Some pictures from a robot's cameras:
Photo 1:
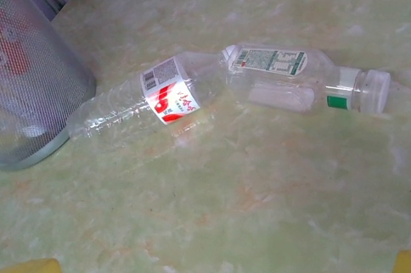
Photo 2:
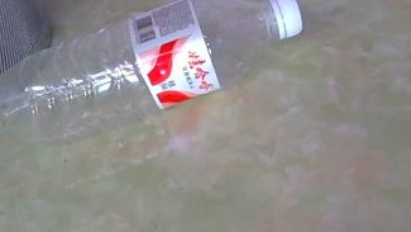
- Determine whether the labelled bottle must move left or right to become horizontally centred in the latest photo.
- right
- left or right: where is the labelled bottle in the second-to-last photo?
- right
